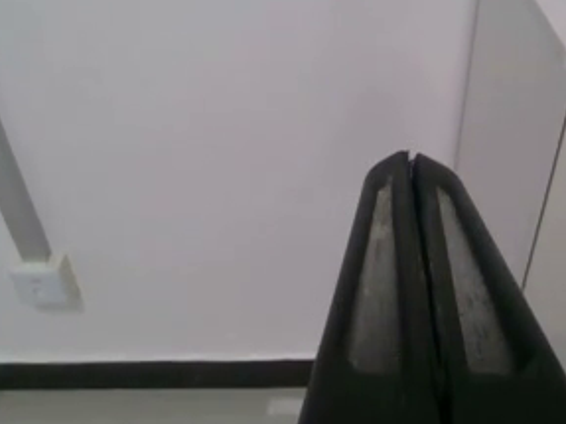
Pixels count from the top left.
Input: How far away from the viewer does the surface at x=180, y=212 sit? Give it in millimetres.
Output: 973
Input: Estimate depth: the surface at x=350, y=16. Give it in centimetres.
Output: 76.7
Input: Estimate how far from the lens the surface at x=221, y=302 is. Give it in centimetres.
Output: 109.7
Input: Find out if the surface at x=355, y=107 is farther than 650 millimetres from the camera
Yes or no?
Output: Yes.
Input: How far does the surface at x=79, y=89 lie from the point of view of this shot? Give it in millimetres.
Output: 853
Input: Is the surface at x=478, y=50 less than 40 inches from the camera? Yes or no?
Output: Yes.
